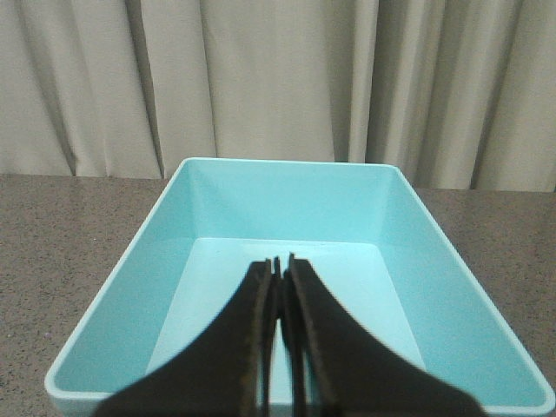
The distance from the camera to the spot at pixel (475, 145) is six hundred seventy-seven millimetres.
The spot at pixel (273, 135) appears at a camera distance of six hundred sixty-eight millimetres.
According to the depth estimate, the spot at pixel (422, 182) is seven hundred twenty-nine millimetres from the camera.
